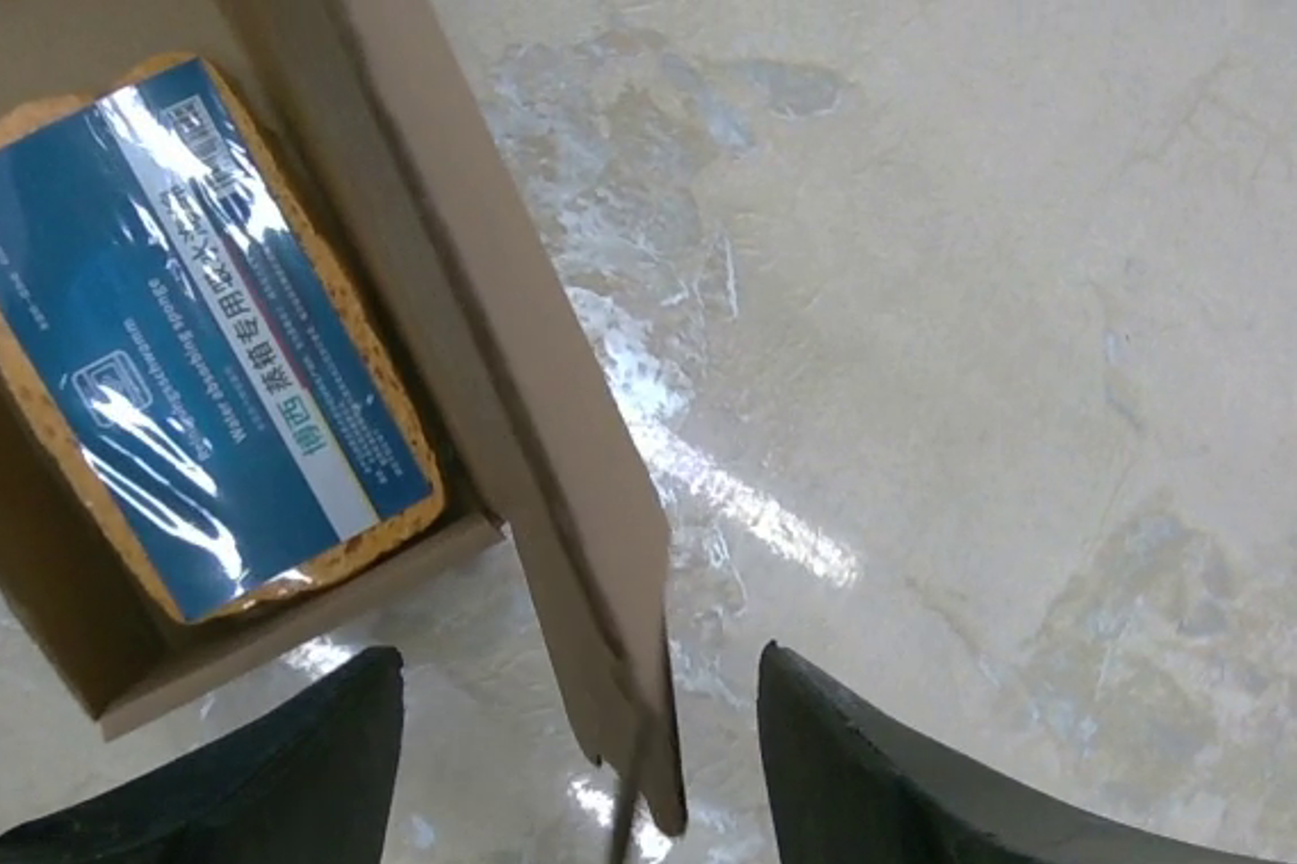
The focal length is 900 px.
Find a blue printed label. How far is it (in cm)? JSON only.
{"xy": [135, 249], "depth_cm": 18.1}
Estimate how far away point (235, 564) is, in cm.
18.9
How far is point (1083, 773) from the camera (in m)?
0.270
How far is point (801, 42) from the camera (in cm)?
23.2
